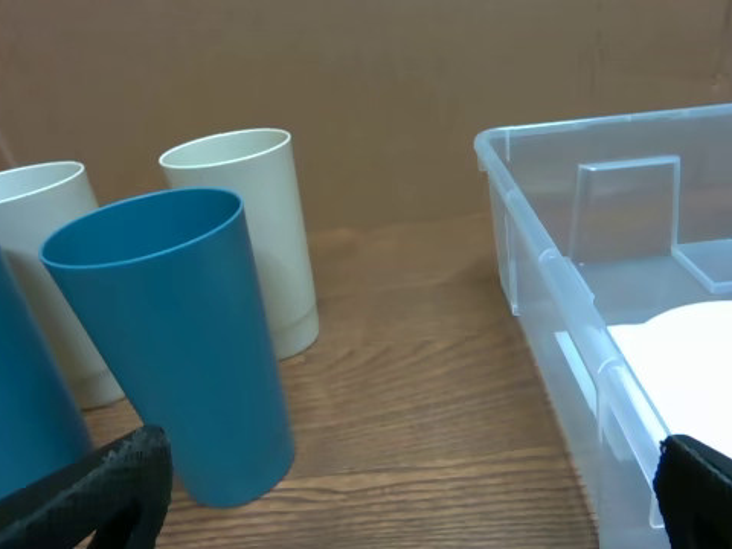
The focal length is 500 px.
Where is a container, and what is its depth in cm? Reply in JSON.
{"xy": [668, 211], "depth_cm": 45.4}
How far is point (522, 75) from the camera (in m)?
0.545
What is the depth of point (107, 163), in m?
0.562
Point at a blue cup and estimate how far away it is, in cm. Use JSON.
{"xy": [150, 260], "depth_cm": 20.0}
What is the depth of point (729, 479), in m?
0.074
